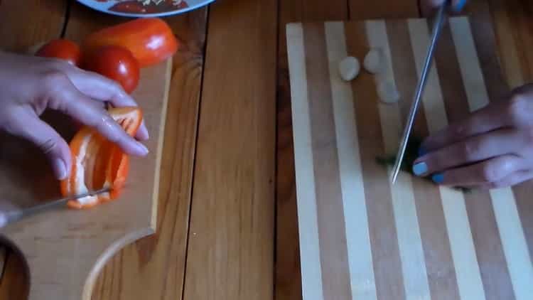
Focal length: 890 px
what depth is the sliced red pepper at pixel (99, 161) at
Measure in centimetres. Roughly is fine. Reply in plain English.

It's 70 centimetres away.

Depth to pixel (471, 166), please. Measure in centimetres. Roughly is fine. Reply in plain English.

Looks like 69 centimetres.

Depth of pixel (391, 33) from the viewer, in centimetres? Roughly is fine. Reply in plain English.

I'd say 78 centimetres.

What is the distance between pixel (495, 31) and the sliced red pepper at pixel (99, 161), measured point to point, in centimetres? Roughly is fine. Reply in plain English.

About 37 centimetres apart.

Find the depth of pixel (353, 222). Measure in centimetres. Roughly is fine. Reply in plain English.

I'd estimate 70 centimetres.

